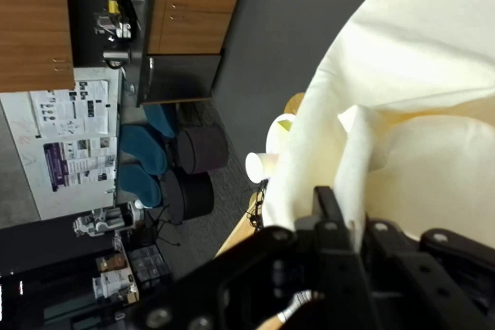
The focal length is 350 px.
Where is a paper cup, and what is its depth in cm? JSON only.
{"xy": [261, 162], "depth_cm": 89.9}
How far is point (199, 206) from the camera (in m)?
5.25
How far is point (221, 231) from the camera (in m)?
5.26
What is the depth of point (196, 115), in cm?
514.7
